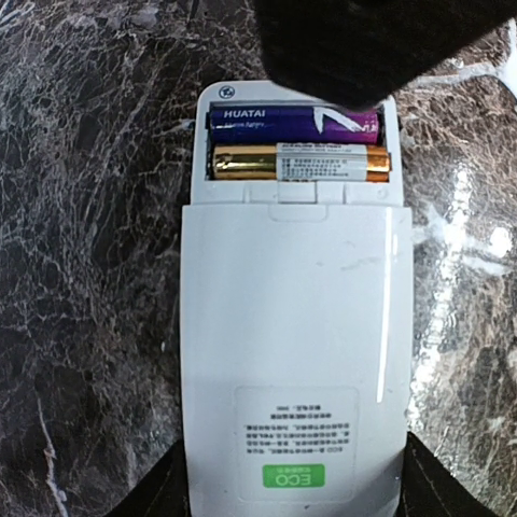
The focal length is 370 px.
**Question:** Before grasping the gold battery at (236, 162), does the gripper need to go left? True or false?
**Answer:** True.

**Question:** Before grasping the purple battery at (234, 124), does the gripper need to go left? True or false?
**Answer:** True.

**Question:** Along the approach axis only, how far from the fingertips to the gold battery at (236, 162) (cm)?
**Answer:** 2.6 centimetres.

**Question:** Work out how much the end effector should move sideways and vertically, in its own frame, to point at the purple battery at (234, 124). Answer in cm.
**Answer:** Left: 1.6 centimetres, up: 8.2 centimetres.

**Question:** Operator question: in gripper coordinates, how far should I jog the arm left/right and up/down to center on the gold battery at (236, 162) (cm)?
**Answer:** Left: 1.5 centimetres, up: 7.3 centimetres.

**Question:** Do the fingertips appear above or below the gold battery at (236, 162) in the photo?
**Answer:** Below.

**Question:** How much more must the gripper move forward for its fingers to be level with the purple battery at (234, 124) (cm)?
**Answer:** 3.1 centimetres.

